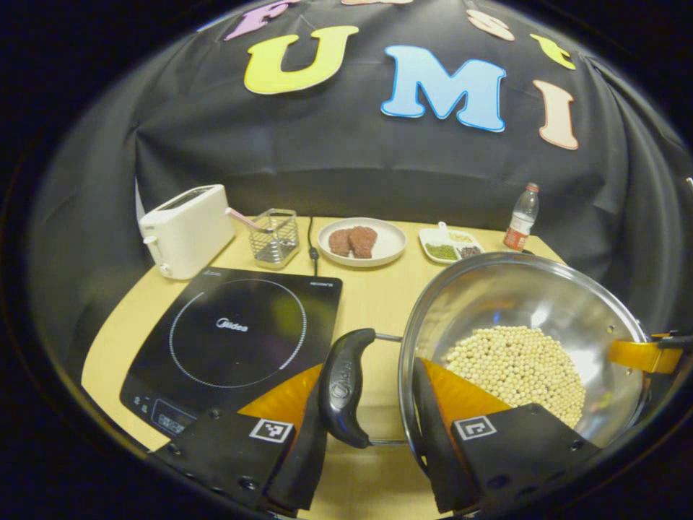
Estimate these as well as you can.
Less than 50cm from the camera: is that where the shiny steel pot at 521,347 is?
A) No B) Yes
B) Yes
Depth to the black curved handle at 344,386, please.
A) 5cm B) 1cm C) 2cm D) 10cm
D) 10cm
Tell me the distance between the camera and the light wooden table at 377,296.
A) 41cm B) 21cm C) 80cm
A) 41cm
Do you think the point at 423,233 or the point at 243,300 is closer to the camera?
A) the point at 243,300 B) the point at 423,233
A) the point at 243,300
